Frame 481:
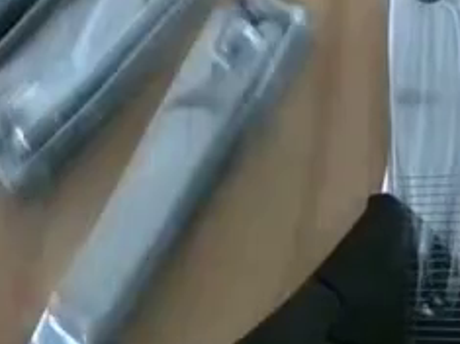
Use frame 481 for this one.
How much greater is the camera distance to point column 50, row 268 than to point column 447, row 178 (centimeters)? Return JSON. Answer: {"value_cm": 2.3}
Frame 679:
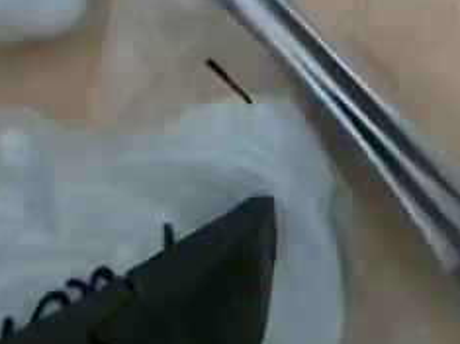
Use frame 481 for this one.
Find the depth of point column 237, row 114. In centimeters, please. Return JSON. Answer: {"value_cm": 12.1}
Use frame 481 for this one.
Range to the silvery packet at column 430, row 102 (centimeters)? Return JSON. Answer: {"value_cm": 10.6}
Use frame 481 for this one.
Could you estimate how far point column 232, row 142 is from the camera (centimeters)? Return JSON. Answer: {"value_cm": 12.1}
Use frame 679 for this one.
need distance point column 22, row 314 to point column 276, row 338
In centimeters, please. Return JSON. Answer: {"value_cm": 4.2}
